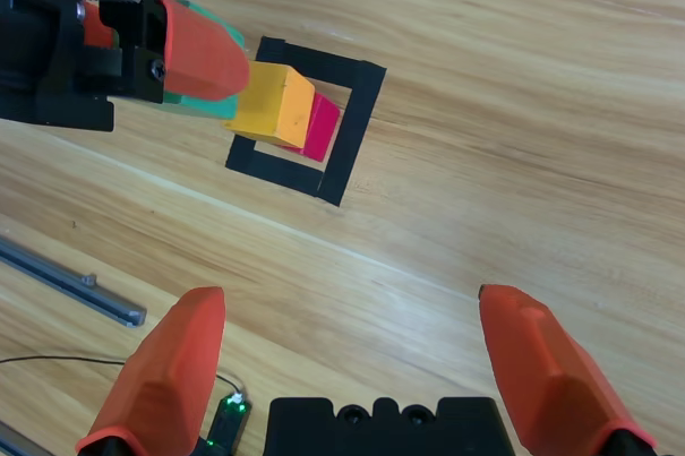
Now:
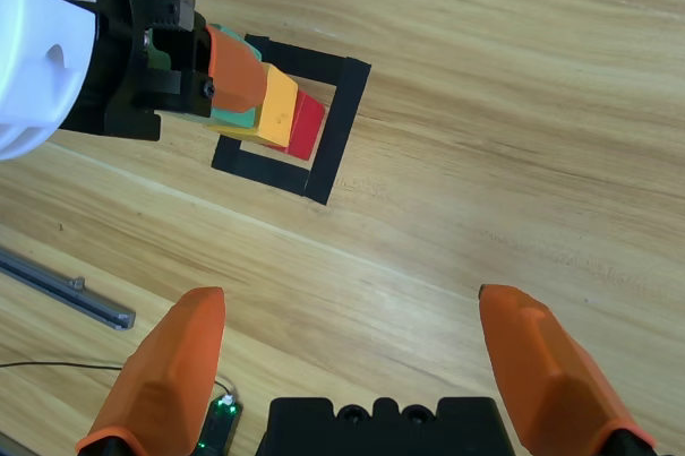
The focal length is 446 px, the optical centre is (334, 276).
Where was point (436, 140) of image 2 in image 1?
[450, 144]
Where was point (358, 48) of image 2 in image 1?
[373, 51]
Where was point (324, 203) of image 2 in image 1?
[337, 204]
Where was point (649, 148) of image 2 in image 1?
[662, 155]
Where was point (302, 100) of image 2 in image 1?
[319, 102]
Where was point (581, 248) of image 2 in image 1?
[592, 253]
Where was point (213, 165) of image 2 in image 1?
[227, 165]
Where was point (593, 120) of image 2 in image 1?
[607, 126]
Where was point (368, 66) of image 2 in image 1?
[383, 69]
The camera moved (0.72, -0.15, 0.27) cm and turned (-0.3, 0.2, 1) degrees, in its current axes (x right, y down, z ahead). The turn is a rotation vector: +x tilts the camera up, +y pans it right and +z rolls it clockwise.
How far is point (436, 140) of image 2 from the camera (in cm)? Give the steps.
In image 1: (450, 144)
Lens distortion: small
Without the rotation = (450, 144) rotated by (0.3, -0.2, -1) degrees = (446, 140)
Disparity in x = 446 - 436 = 10 px
Pixels from centre = 446 - 334 = 112 px
Depth = (focal length · move right - pixels from centre · move ahead) / disparity = (446 · 0.72 - 112 · 0.27) / 10 = (321.12 - 30.24) / 10 = 290.88 / 10 = 29.1 cm
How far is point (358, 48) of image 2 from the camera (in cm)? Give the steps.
In image 1: (373, 51)
Lens distortion: small
Without the rotation = (373, 51) rotated by (0.3, -0.2, -1) degrees = (368, 47)
Disparity in x = 368 - 358 = 10 px
Pixels from centre = 368 - 334 = 34 px
Depth = (focal length · move right - pixels from centre · move ahead) / disparity = (446 · 0.72 - 34 · 0.27) / 10 = (321.12 - 9.18) / 10 = 311.94 / 10 = 31.2 cm
